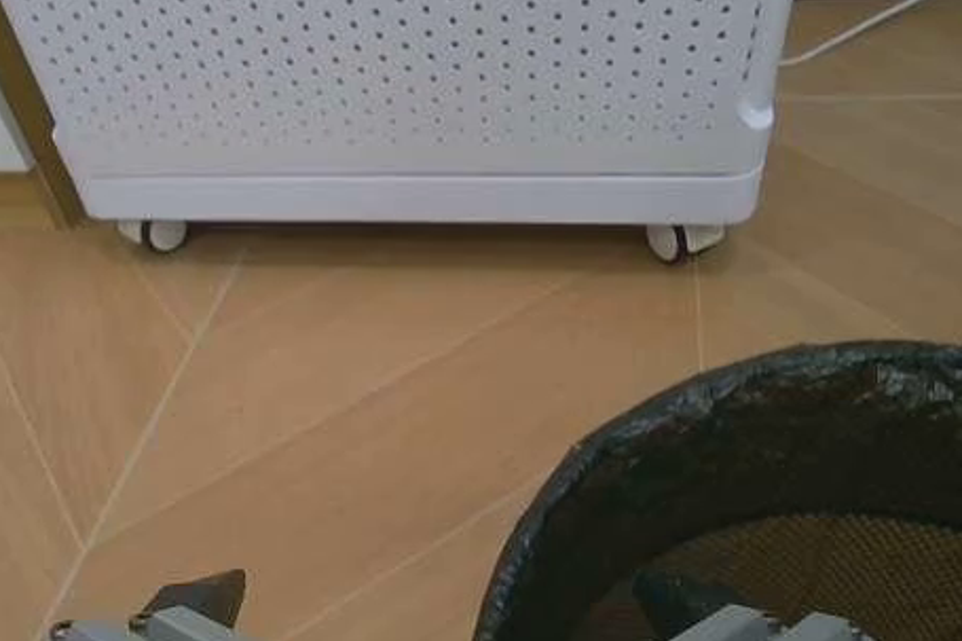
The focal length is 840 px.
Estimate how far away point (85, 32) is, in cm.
62.2
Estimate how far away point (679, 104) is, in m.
0.58
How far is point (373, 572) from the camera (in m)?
0.54
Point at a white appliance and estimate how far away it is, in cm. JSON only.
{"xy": [256, 45], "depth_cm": 60.7}
